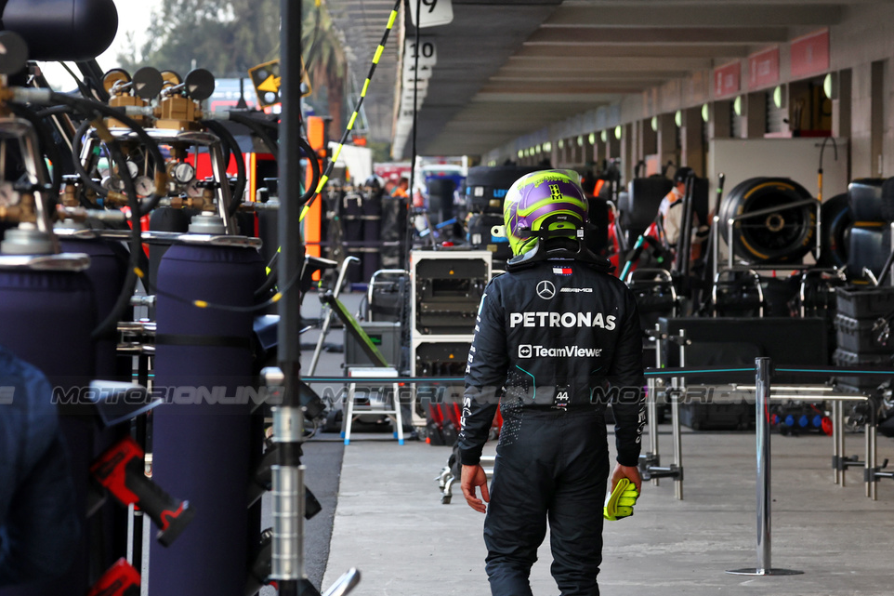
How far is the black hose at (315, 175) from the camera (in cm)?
818.7
